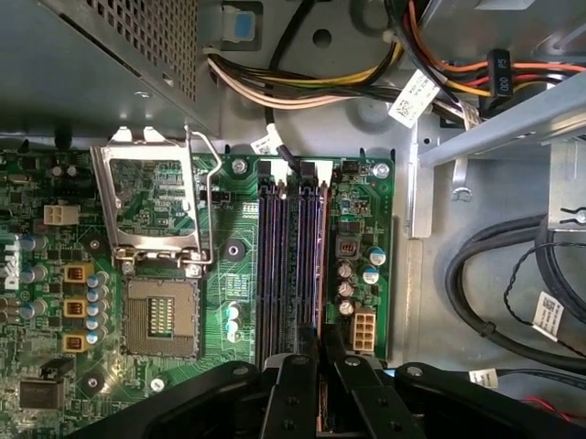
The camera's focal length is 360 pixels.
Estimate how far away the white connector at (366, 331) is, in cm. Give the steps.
Real span ≈ 1.1 cm
Edge pixels: (352, 331), (375, 332)
Span in the image = √((375 - 352)² + (332 - 331)²) = 23 px
Distance from the camera = focal length × real span / span in the image = 360 × 1.1 / 23 = 17.2 cm
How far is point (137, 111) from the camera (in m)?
0.14
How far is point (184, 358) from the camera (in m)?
0.19
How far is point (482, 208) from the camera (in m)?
0.20
